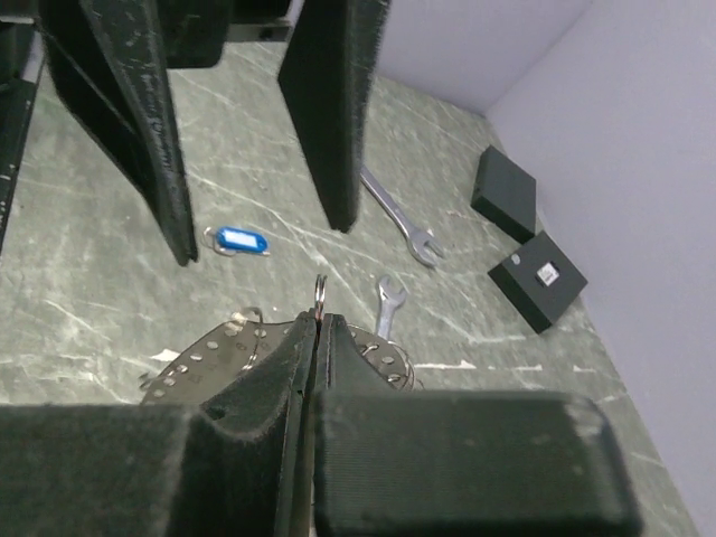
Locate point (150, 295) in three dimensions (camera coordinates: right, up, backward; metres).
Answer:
(-0.160, -0.021, -0.369)

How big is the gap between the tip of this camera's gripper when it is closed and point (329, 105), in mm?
75

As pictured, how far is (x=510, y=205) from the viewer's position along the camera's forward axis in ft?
2.349

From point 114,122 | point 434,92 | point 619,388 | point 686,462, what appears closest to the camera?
point 114,122

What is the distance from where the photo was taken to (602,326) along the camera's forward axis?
0.698 metres

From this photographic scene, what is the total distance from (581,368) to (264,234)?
1.434 ft

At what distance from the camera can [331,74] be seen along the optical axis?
0.526 feet

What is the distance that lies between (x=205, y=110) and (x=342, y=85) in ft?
1.354

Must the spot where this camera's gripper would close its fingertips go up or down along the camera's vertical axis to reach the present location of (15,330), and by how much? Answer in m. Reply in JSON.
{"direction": "down", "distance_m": 0.022}

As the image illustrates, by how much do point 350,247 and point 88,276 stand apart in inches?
10.10

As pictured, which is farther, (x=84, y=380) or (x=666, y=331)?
(x=666, y=331)

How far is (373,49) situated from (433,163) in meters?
0.576

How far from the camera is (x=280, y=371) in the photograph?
96mm

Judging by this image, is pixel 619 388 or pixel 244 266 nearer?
pixel 244 266

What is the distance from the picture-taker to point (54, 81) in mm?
150

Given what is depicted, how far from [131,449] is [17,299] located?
1.169ft

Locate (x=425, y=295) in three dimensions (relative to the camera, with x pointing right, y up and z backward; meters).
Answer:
(0.075, -0.030, -0.542)

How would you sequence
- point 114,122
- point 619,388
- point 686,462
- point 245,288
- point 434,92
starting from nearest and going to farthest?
point 114,122, point 245,288, point 686,462, point 619,388, point 434,92

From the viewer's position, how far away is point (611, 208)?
712 millimetres

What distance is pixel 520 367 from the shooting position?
56.1cm

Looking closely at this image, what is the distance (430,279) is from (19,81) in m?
0.441

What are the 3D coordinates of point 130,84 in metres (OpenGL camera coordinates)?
(-0.058, 0.047, -0.121)

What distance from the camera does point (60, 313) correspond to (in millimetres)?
327

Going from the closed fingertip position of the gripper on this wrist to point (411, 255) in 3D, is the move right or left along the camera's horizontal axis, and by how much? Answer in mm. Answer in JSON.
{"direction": "right", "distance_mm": 72}

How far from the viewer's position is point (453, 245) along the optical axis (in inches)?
24.58

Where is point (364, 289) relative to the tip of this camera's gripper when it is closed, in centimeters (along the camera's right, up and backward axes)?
(1.7, -0.3, -34.7)

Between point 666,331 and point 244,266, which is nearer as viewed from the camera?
point 244,266
